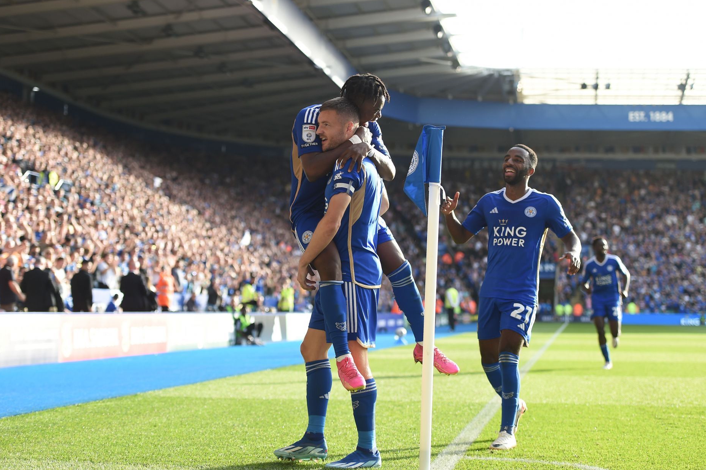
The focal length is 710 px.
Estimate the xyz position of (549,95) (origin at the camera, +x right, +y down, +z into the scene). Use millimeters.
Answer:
(10252, -7258, 37194)

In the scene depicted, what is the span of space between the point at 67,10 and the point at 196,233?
8.63 m

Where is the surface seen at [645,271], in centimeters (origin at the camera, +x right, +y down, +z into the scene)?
(1629, 201, 3973)

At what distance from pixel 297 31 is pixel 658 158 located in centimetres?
3027

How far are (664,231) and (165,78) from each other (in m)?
29.1

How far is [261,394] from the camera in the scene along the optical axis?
802cm

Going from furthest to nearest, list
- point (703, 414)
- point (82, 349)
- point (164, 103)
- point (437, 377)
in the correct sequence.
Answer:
point (164, 103) → point (82, 349) → point (437, 377) → point (703, 414)

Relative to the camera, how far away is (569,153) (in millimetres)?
45541

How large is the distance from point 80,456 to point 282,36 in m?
20.2

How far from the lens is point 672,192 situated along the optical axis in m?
44.3

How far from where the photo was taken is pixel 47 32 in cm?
2418

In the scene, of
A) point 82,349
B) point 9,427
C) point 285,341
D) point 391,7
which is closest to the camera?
point 9,427

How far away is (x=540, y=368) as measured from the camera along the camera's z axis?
463 inches

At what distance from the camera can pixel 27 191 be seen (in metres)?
17.9

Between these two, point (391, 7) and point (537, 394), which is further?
point (391, 7)

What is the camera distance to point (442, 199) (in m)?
4.49

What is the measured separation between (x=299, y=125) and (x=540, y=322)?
3662 cm

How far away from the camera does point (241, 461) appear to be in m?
4.23

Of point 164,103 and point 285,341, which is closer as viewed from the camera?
point 285,341

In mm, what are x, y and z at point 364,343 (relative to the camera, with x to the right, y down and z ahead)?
(65, 619, 4090)

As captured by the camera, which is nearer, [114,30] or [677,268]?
[114,30]

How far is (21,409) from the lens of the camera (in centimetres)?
655

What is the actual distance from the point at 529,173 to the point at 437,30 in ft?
71.4
